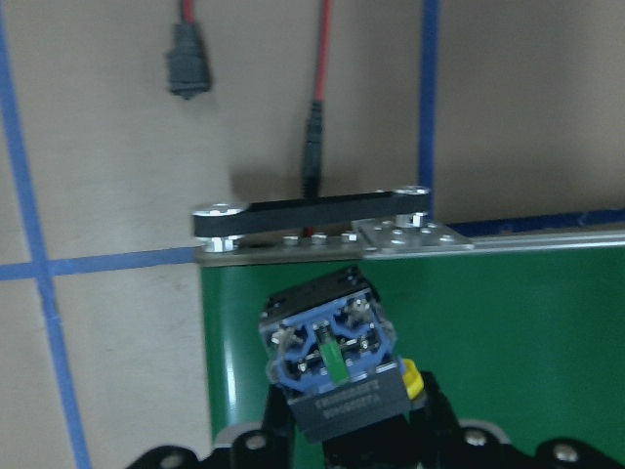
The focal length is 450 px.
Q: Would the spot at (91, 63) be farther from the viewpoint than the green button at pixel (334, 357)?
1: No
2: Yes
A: 2: Yes
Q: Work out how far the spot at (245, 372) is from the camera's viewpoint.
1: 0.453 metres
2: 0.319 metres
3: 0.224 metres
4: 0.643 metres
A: 3: 0.224 metres
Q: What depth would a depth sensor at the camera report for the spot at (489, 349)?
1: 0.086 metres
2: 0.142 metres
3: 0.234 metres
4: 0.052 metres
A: 3: 0.234 metres
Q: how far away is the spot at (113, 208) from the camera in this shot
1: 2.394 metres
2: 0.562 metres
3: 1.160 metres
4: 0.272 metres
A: 4: 0.272 metres
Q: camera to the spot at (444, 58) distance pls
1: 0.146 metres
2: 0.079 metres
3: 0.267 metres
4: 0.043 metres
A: 3: 0.267 metres
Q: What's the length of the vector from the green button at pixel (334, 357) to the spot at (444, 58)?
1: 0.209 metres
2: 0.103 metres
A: 1: 0.209 metres
